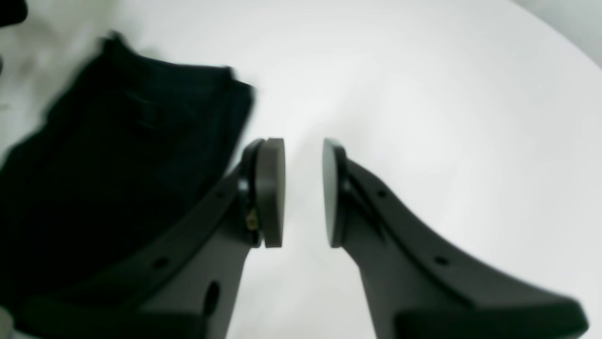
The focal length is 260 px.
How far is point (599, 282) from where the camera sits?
0.26m

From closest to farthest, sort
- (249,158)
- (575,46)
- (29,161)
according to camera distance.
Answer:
1. (249,158)
2. (29,161)
3. (575,46)

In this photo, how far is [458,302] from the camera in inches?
1.87

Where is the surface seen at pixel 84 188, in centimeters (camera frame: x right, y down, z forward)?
(-20.1, 1.7, 23.7)

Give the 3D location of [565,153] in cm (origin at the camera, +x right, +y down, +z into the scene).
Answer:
(31.5, -1.9, 30.3)

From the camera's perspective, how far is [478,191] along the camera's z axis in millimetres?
275

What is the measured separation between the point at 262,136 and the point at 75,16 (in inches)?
10.54

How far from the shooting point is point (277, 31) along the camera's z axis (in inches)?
12.53

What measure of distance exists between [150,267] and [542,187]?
380mm

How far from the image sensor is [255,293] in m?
0.22

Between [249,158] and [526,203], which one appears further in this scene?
[526,203]

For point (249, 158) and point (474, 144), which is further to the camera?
point (474, 144)

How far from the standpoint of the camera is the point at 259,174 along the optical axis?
0.09 metres

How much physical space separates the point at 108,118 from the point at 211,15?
0.17 meters

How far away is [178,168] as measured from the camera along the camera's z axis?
9.87 inches

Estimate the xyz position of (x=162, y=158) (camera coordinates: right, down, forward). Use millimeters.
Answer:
(-136, -11, 253)

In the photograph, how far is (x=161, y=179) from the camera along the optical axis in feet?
0.81

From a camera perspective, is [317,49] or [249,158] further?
[317,49]

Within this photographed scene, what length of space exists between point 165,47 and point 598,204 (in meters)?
0.53

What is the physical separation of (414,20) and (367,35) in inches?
3.01

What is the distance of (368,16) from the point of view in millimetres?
341

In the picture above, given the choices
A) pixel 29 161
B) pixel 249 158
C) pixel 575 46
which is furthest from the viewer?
pixel 575 46

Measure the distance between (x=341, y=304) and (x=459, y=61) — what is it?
12.82 inches
